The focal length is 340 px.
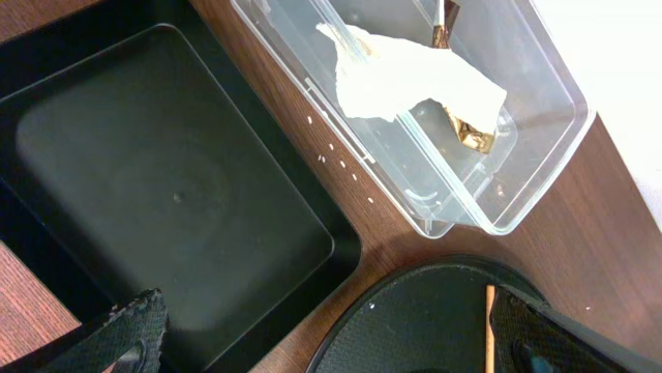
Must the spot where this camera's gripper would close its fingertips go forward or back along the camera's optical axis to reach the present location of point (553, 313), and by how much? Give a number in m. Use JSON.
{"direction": "back", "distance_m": 0.018}

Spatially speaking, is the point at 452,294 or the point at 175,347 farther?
the point at 452,294

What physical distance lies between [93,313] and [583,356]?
0.939ft

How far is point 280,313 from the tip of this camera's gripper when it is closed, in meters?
0.212

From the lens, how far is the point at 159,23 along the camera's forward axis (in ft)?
0.908

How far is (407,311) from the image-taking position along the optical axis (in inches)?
13.55

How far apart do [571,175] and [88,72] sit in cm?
56.3

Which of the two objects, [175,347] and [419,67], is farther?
[419,67]

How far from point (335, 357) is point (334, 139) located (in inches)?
8.16

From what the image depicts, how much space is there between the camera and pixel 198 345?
0.273 metres

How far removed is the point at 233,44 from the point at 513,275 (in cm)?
39.1

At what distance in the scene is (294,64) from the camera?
0.316 metres

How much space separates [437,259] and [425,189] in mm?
76

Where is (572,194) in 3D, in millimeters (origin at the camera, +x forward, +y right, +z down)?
(458, 331, 10)

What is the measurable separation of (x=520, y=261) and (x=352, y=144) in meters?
0.264

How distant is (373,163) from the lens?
0.341 m

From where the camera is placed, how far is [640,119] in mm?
460

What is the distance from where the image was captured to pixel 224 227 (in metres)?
0.287

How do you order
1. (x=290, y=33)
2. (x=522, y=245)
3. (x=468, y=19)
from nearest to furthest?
(x=290, y=33), (x=468, y=19), (x=522, y=245)

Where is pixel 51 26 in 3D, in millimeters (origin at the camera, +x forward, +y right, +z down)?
(220, -186, -106)

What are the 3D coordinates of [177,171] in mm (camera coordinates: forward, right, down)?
(276, -128, -13)

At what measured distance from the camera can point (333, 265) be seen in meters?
0.310

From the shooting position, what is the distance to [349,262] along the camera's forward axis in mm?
298

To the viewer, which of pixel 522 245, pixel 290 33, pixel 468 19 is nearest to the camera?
pixel 290 33

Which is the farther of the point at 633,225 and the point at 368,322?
the point at 633,225

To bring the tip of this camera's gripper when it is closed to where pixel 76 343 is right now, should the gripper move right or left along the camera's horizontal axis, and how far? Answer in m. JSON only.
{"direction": "left", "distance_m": 0.048}

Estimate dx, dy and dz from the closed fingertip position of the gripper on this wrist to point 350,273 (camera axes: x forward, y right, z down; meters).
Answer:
(0.192, 0.016, 0.039)
